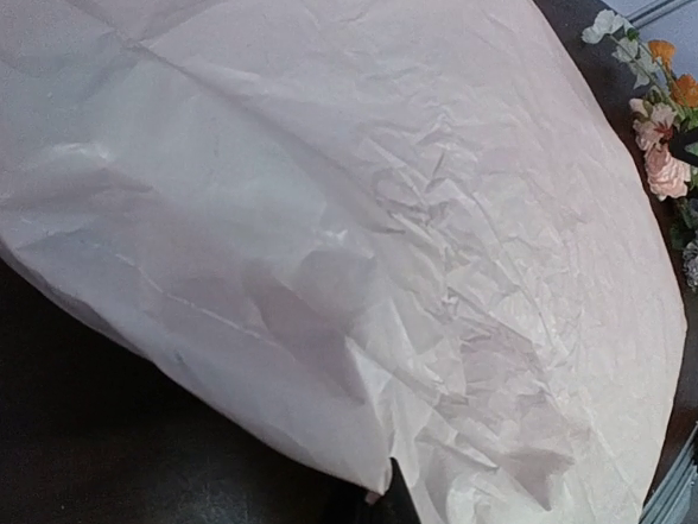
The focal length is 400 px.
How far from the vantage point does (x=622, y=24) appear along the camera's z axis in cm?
34.9

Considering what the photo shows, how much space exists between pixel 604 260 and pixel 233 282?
304mm

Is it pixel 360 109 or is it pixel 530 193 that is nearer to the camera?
pixel 360 109

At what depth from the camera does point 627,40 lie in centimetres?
36.2

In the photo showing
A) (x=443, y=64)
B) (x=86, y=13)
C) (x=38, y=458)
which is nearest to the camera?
(x=38, y=458)

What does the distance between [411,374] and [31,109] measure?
216 millimetres

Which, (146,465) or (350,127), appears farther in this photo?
(350,127)

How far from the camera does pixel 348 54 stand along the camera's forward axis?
0.683 ft

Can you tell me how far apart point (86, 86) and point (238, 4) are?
0.096 metres

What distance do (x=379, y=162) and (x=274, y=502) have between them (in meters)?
0.172

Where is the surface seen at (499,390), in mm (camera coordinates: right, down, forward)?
(87, 75, 213)

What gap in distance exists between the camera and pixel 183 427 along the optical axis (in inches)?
5.67

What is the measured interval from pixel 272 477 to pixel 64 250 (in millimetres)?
128

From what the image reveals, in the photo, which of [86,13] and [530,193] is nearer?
[86,13]

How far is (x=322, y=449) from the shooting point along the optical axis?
161 millimetres

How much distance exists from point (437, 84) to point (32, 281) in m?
0.246

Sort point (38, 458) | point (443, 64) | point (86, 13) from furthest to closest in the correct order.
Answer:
point (443, 64) > point (86, 13) > point (38, 458)

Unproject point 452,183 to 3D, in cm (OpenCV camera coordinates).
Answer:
(6.0, -4.6, 22.5)

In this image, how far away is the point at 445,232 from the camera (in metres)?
0.215

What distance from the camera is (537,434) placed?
0.222 meters

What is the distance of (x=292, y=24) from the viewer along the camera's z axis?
19.5 centimetres

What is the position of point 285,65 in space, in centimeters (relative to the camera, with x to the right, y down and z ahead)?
(-3.4, -10.1, 18.9)

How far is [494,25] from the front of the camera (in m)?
0.288
